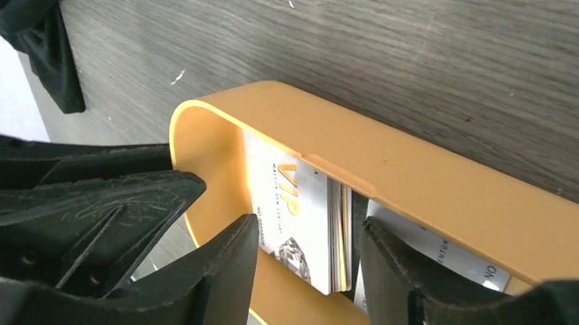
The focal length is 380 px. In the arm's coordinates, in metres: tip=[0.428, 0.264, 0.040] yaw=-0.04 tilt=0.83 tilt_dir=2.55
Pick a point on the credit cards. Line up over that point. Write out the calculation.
Credit cards: at (298, 216)
Spot straight below the gripper: (320, 215)
Error right in the image ≈ -0.014 m
Error up in the image ≈ -0.008 m
Image right, in the arm's axes = (cos(yaw), sin(yaw)) = (cos(-0.04), sin(-0.04)) = (0.999, -0.040)
Image up, in the arm's axes = (-sin(yaw), cos(yaw)) = (0.040, 0.999)
Move = error right * image right + error up * image up = -0.014 * (0.999, -0.040) + (-0.008) * (0.040, 0.999) = (-0.014, -0.007) m
Goal = tip + move = (0.428, 0.264) + (-0.014, -0.007) = (0.414, 0.257) m
Distance to move = sqrt((-0.014)^2 + (-0.007)^2) = 0.016 m
Lined up before moving (within 0.02 m)? 0.016 < 0.02, so yes
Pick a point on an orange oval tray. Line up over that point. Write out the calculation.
Orange oval tray: at (472, 198)
Spot straight below the gripper: (320, 215)
Error right in the image ≈ 0.059 m
Error up in the image ≈ 0.034 m
Image right, in the arm's axes = (cos(yaw), sin(yaw)) = (cos(-0.04), sin(-0.04)) = (0.999, -0.040)
Image up, in the arm's axes = (-sin(yaw), cos(yaw)) = (0.040, 0.999)
Move = error right * image right + error up * image up = 0.059 * (0.999, -0.040) + 0.034 * (0.040, 0.999) = (0.060, 0.032) m
Goal = tip + move = (0.428, 0.264) + (0.060, 0.032) = (0.488, 0.296) m
Distance to move = sqrt(0.060^2 + 0.032^2) = 0.068 m
Lined up before moving (within 0.02 m)? 0.068 >= 0.02, so no
